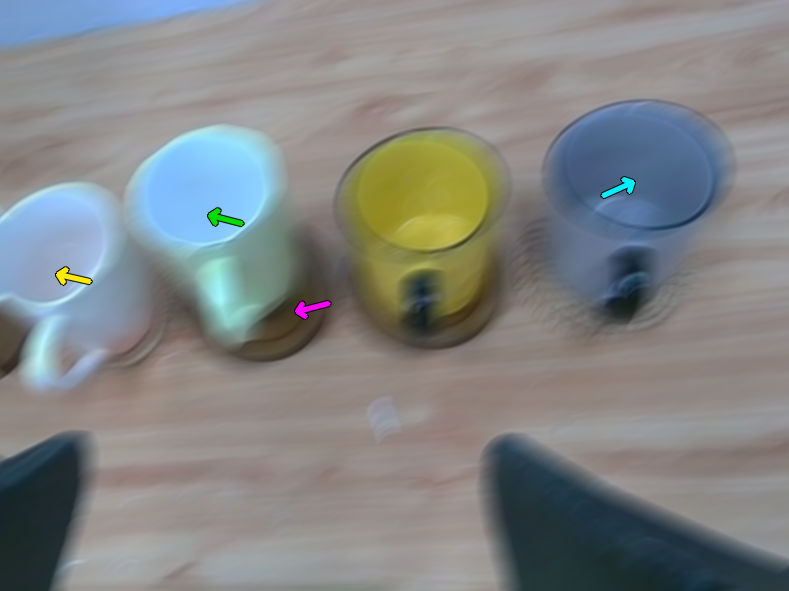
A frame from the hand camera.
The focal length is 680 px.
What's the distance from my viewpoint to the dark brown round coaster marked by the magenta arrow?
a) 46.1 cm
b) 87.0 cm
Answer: a) 46.1 cm
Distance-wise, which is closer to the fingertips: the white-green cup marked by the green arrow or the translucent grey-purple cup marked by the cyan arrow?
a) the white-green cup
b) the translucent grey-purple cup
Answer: a) the white-green cup
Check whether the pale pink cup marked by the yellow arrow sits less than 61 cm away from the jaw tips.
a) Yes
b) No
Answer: a) Yes
